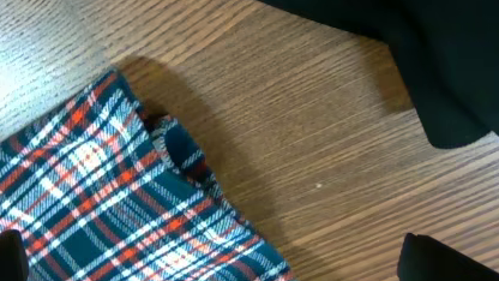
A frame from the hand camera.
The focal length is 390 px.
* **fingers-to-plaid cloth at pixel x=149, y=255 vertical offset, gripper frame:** Down 9 cm.
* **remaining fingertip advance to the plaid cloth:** 8 cm.
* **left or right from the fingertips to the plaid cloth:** Left.
